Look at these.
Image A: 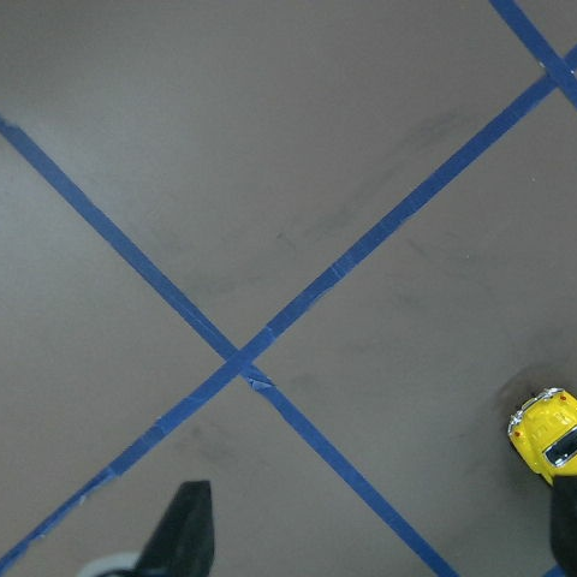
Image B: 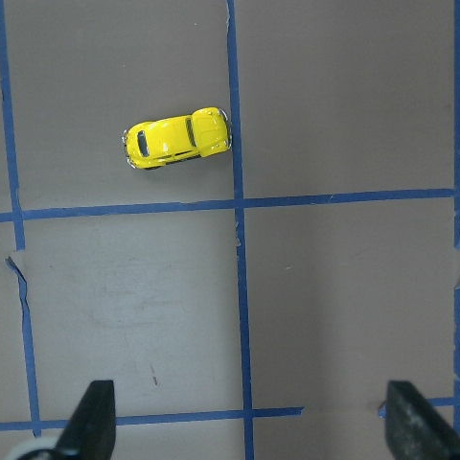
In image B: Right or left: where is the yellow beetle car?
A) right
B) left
B) left
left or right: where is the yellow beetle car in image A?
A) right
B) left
A) right
